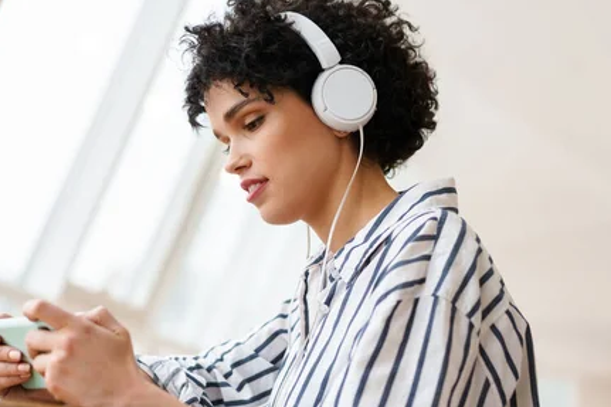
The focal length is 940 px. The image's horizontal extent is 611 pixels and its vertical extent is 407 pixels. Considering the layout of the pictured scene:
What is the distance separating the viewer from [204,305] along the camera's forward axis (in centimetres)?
697

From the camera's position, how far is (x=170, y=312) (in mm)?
6325

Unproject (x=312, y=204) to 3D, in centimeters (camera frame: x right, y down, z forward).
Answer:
(1, 0, 132)

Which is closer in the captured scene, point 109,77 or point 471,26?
point 109,77

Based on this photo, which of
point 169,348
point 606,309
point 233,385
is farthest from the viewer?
point 606,309

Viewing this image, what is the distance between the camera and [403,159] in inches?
58.8

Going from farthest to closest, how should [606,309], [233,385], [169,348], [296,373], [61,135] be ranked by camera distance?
[606,309] → [169,348] → [61,135] → [233,385] → [296,373]

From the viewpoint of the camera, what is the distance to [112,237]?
4901 millimetres

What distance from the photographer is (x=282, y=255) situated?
26.4 feet

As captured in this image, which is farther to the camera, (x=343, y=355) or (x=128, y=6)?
(x=128, y=6)

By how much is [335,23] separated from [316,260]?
351 millimetres

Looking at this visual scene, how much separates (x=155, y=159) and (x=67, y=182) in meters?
0.95

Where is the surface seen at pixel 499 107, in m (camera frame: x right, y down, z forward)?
(1.28, -0.64, 6.22)

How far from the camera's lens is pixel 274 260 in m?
7.95

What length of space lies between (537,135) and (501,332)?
5.65 metres

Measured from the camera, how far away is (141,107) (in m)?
4.20

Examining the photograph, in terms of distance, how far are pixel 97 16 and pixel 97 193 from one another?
30.1 inches

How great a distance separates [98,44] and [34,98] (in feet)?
1.60

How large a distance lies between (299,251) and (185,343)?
5.68 feet

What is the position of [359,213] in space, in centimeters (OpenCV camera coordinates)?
(8, 1, 134)

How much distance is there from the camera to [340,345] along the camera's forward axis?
1.04 m

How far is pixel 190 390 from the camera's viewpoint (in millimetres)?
1330
